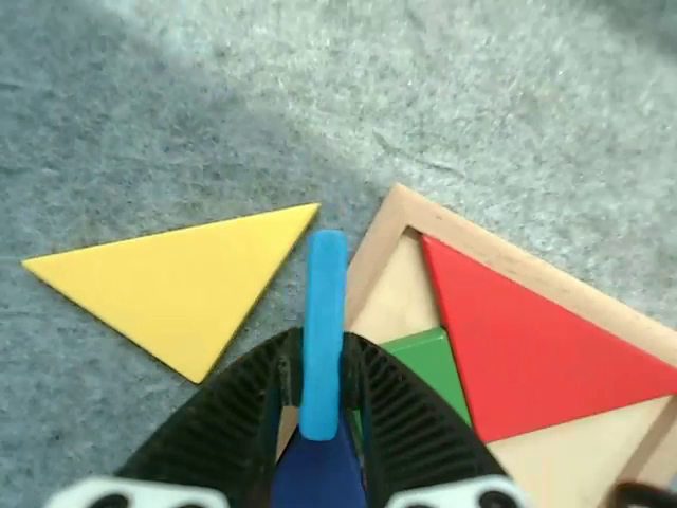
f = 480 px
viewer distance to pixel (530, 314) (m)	0.143
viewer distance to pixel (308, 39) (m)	0.145
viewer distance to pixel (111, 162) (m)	0.153
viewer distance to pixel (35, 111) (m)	0.152
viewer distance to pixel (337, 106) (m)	0.148
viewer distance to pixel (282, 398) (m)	0.106
